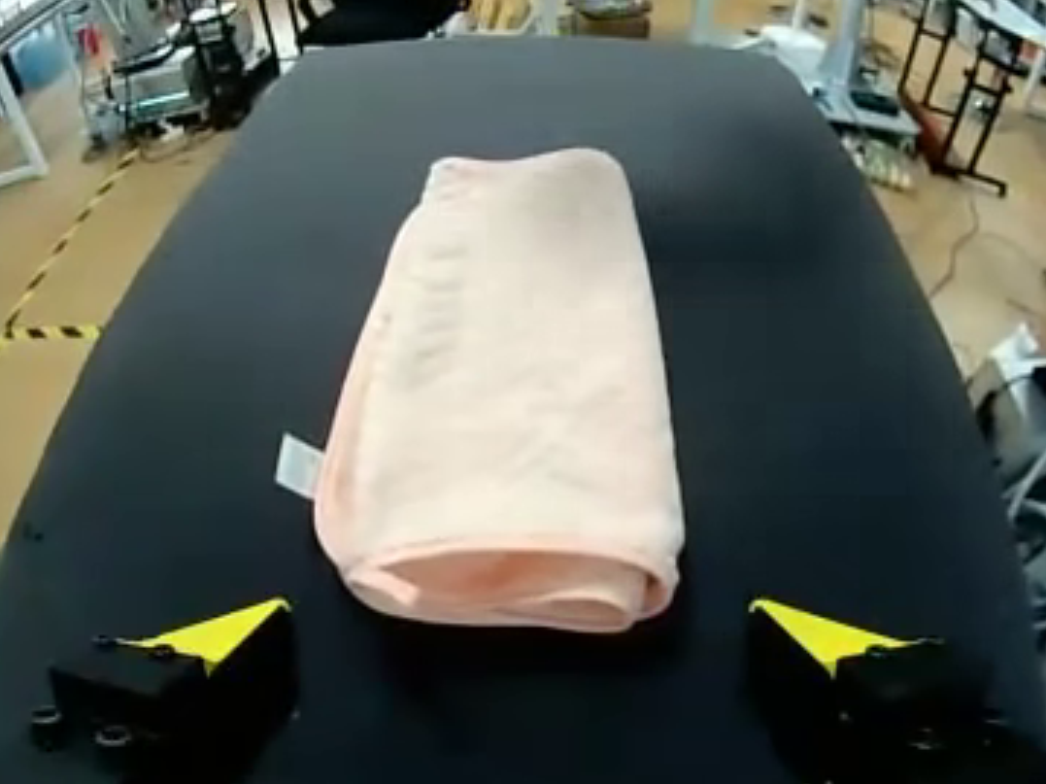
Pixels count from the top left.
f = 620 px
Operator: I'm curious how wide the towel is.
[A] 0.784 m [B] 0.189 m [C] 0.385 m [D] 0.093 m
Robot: B
